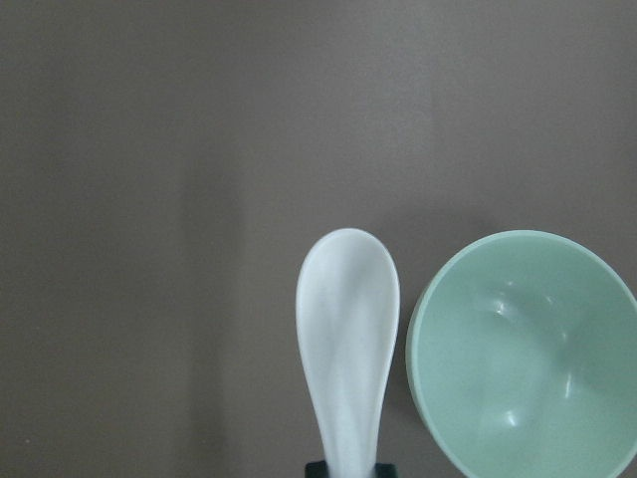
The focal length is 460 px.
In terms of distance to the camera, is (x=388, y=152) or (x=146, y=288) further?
(x=388, y=152)

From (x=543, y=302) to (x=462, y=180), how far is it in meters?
0.09

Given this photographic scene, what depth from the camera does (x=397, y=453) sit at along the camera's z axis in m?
0.27

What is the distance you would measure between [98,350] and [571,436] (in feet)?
0.87

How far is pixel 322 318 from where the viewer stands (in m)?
0.17

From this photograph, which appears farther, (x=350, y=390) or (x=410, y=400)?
(x=410, y=400)

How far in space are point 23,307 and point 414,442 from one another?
0.23 metres

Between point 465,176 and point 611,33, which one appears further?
point 611,33

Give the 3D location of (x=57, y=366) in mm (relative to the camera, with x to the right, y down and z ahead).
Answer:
(-142, 68, 251)

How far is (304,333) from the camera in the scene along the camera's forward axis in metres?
0.17

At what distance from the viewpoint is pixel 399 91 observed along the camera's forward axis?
31.5 cm

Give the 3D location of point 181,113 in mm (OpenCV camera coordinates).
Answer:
(-86, -80, 289)

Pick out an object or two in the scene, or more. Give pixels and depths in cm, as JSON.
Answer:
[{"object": "spoon", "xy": [348, 329], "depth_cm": 17.0}]

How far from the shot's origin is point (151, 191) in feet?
0.91

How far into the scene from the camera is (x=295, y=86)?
0.999ft

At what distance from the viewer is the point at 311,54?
0.31 m

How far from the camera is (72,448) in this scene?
24.4cm

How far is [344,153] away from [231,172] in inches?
2.89
